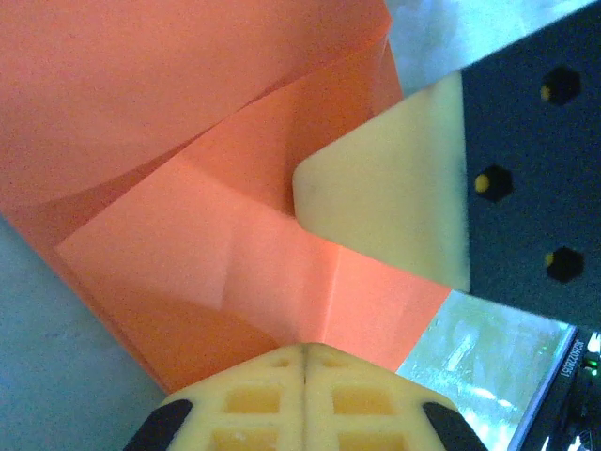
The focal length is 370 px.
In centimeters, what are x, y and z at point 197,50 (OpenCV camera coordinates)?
(-1.9, -3.3, 6.9)

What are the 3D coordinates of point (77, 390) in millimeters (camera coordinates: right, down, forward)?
(-38, 28, 62)

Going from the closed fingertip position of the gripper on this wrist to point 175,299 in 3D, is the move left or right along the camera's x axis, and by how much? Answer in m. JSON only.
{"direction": "left", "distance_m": 0.026}

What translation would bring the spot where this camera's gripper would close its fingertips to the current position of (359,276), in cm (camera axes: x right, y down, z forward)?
(1.6, -1.5, 1.3)

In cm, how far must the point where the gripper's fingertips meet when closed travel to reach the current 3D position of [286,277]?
1.8

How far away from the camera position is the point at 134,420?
0.069m

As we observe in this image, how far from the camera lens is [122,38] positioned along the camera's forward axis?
6.0cm

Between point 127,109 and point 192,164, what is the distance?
15 millimetres

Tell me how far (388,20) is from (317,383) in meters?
0.097

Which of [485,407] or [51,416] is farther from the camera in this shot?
[485,407]

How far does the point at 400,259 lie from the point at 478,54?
115 mm

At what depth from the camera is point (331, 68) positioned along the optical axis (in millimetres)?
91

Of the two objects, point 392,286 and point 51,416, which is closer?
point 51,416

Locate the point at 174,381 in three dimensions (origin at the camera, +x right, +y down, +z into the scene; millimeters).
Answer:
(-25, 32, 74)

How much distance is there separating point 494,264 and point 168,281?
0.058 metres

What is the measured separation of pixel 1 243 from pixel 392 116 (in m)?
0.064

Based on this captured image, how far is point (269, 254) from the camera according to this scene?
0.086 m

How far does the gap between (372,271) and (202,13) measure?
80mm

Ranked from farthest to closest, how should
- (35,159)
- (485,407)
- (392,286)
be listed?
1. (485,407)
2. (392,286)
3. (35,159)

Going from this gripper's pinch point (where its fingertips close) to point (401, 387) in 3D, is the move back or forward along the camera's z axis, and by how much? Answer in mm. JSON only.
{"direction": "back", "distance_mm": 26}

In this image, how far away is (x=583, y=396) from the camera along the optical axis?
10.83 inches

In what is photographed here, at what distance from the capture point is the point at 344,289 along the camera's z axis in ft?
0.344

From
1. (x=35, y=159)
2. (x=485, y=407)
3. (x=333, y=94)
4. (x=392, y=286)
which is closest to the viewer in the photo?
(x=35, y=159)

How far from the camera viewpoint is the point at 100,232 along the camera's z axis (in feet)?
0.202

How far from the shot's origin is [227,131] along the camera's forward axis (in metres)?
0.075

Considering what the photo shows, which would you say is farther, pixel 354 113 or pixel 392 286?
pixel 392 286

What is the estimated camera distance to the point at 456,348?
15.9cm
